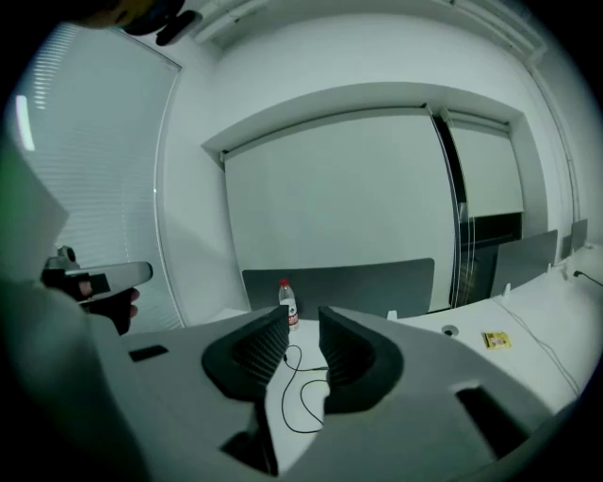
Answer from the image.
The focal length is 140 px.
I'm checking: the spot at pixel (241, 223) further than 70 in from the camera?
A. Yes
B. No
B.
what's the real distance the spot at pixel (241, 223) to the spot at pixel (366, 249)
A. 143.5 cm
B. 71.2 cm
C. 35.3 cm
B.
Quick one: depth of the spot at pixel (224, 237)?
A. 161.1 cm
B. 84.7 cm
B.
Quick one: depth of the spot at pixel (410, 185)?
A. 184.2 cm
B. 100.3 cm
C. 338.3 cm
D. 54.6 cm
D.
